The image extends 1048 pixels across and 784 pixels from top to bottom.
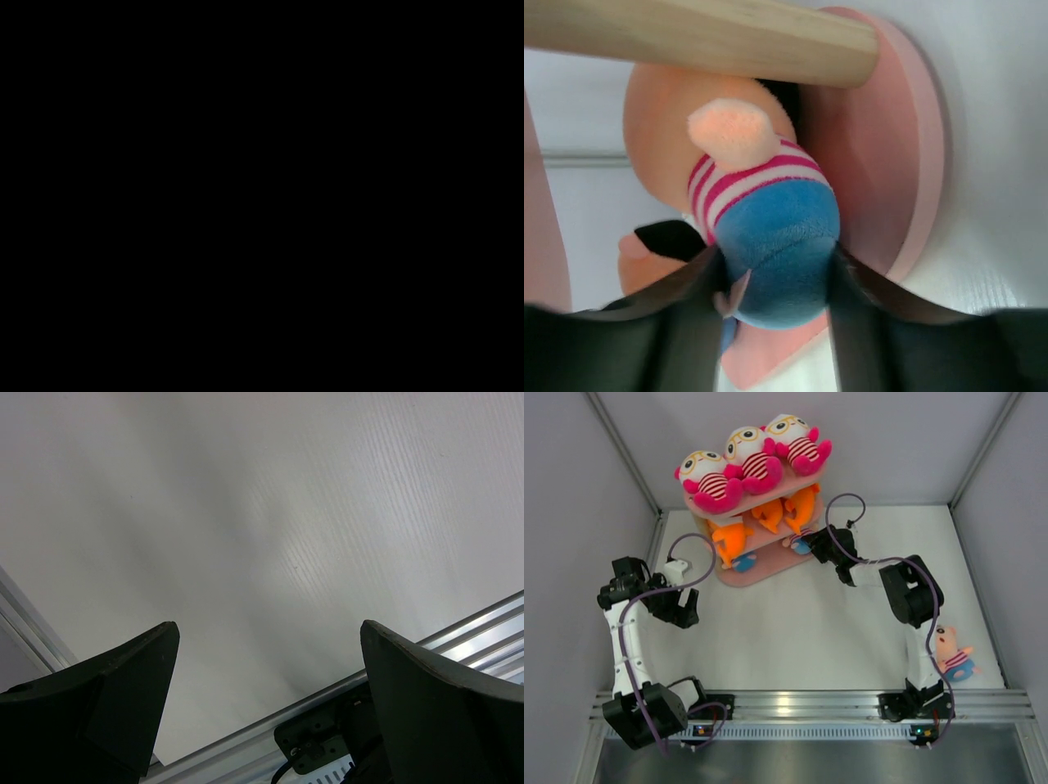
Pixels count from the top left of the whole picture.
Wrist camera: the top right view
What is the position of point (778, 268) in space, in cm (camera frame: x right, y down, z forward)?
(-0.2, 2.5, 11.3)

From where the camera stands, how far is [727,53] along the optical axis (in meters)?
0.116

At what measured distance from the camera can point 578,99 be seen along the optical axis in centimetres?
46.3

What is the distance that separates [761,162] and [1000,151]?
0.305 ft

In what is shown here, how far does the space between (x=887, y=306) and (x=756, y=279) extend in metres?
0.052

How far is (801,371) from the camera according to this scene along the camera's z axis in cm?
26.5

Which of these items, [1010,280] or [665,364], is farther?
[1010,280]

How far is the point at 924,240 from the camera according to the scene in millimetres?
144

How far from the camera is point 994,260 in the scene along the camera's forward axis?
5.00 inches

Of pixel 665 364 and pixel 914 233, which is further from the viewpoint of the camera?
pixel 914 233

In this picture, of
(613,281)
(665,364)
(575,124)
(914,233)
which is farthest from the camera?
(613,281)

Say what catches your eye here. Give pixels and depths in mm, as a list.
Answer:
- doll (769,204): 115 mm
- shelf (909,147): 130 mm

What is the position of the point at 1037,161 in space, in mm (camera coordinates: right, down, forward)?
(90, -13, 113)

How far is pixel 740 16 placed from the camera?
0.111 m

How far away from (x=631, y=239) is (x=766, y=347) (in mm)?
169

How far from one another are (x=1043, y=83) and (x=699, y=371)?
0.477 feet

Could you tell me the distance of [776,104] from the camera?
0.141 m

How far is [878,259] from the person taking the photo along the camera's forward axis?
0.153 m
